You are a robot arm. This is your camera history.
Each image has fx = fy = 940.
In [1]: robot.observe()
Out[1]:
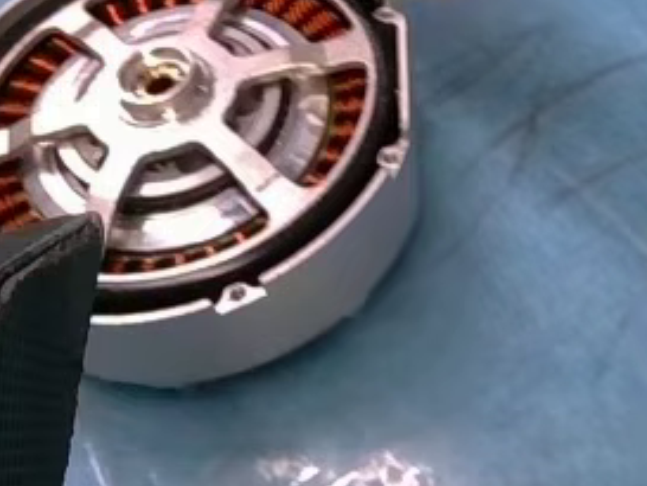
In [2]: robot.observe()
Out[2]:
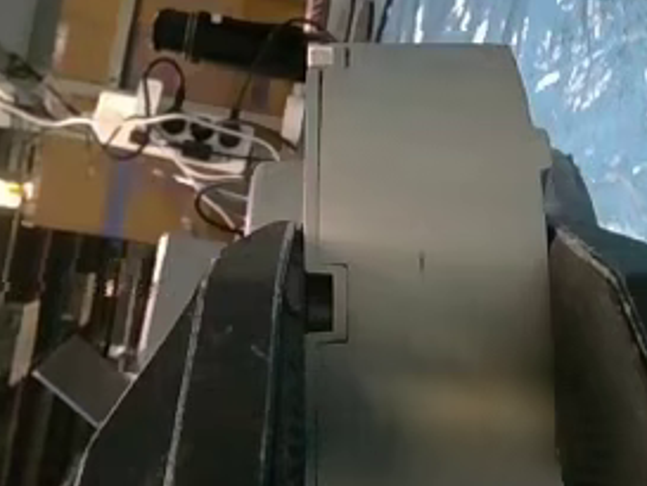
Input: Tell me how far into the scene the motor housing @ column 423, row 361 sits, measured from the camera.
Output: 92 mm.
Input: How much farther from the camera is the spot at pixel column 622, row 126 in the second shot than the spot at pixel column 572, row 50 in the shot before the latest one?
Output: 120 mm.
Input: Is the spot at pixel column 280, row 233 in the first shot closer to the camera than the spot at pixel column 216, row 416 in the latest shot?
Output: No.
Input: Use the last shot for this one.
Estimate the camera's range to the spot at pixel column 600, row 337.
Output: 79 mm.
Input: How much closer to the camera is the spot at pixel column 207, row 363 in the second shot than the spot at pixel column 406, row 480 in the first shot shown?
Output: 79 mm.
